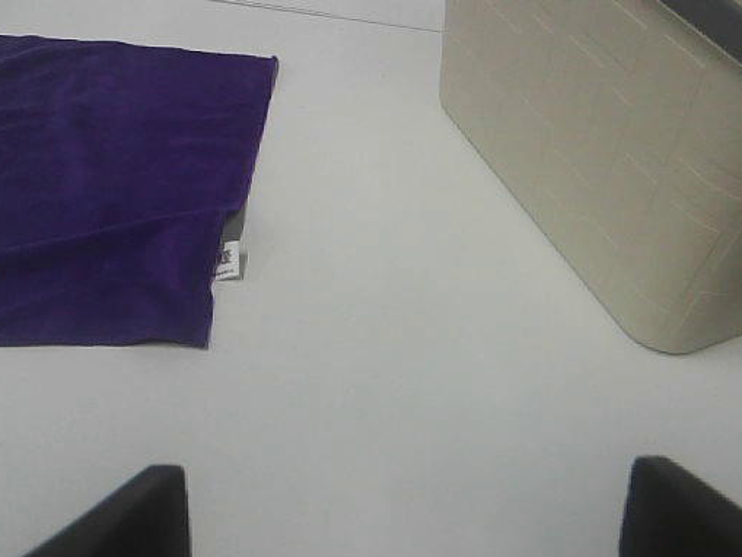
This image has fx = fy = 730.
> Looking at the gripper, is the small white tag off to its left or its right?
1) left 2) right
1
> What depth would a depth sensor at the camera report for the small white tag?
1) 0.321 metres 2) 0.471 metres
2
